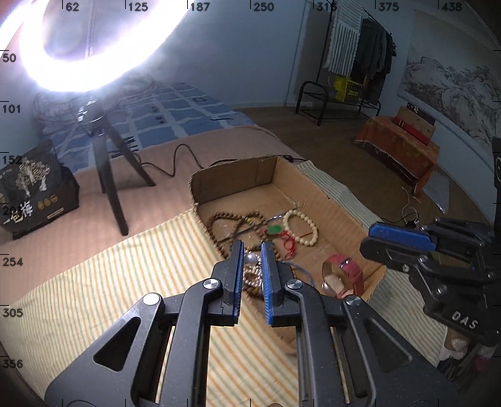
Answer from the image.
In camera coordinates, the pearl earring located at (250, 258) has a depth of twenty-four centimetres.
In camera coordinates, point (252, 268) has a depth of twenty-three centimetres.
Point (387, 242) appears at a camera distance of eleven centimetres.
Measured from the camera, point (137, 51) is fourteen centimetres away.
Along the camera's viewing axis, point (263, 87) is one hundred sixty-nine centimetres out.
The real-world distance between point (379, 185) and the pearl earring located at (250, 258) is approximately one hundred seventeen centimetres.
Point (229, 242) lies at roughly twenty-six centimetres from the camera.
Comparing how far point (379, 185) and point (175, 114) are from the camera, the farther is point (379, 185).
